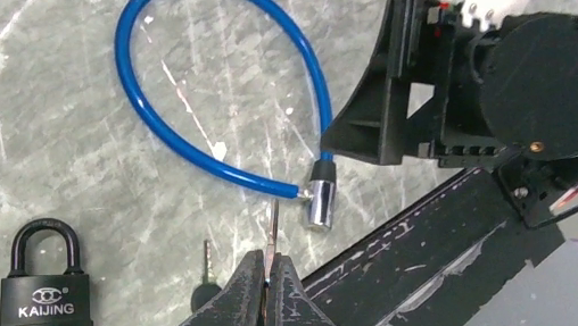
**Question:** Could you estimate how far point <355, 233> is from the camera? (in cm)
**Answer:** Point <355, 233> sits about 44.2 centimeters away.

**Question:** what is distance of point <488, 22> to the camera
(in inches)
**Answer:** Depth: 12.1 inches.

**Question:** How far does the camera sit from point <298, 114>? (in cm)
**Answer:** Estimated at 45.6 centimeters.

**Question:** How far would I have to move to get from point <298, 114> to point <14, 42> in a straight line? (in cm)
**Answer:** Roughly 23.4 centimeters in a straight line.

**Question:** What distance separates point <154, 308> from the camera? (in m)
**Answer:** Its depth is about 0.353 meters.

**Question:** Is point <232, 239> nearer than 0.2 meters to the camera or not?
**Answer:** No.

